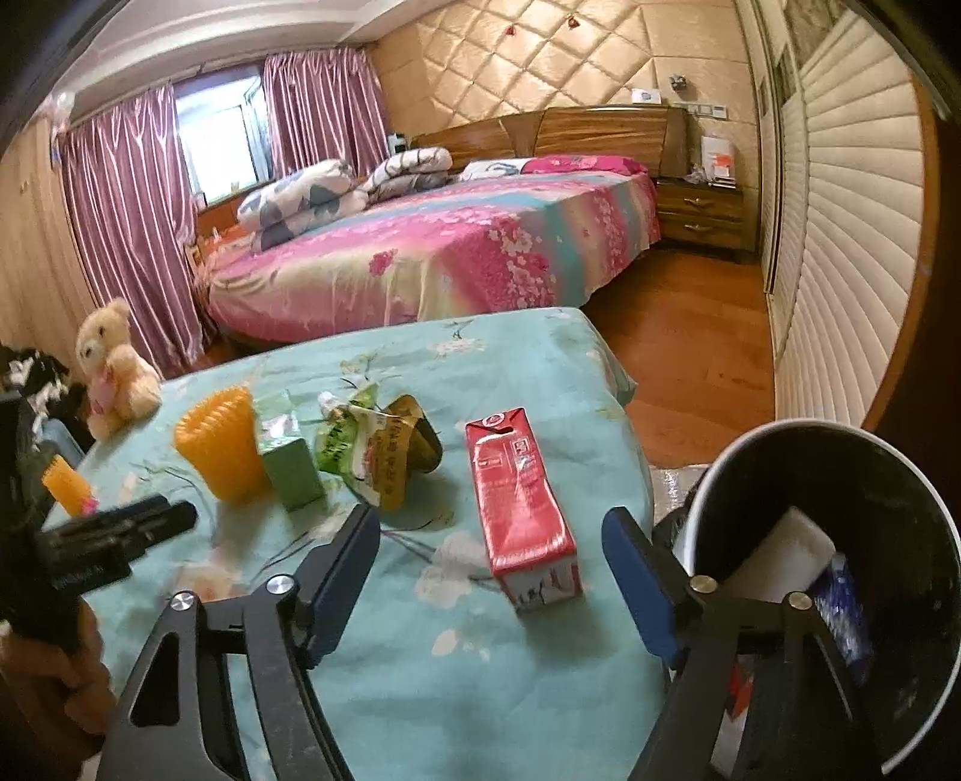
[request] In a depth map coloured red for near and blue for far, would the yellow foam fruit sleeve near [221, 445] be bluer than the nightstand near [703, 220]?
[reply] no
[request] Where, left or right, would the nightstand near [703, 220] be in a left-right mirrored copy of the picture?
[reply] left
